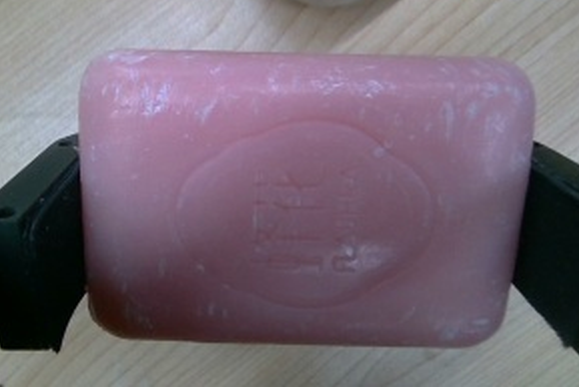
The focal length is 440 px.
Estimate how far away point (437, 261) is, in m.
0.074
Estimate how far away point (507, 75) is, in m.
0.070
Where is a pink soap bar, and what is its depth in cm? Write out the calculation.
Location: (305, 181)
Edge pixels: (82, 193), (521, 204)
Span in pixels = sqrt((521 - 82)^2 + (204 - 193)^2) = 439 px
Physical span ≈ 7.6 cm
Depth = focal length * physical span / span in pixels = 440 * 7.6 / 439 = 7.6 cm
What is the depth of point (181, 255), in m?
0.075
